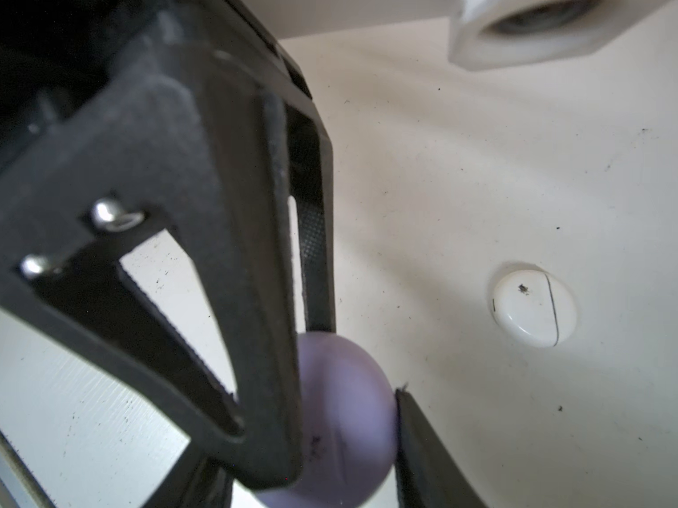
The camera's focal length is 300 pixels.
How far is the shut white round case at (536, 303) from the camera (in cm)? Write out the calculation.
Actual span: about 4.7 cm
Opposite edges: (513, 336), (555, 278)
Apparent span = sqrt((555 - 513)^2 + (336 - 278)^2) = 72 px
Depth = focal length * actual span / apparent span = 300 * 4.7 / 72 = 19.6 cm
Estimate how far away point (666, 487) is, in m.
0.175
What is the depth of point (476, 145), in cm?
27.2
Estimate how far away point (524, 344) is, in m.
0.211
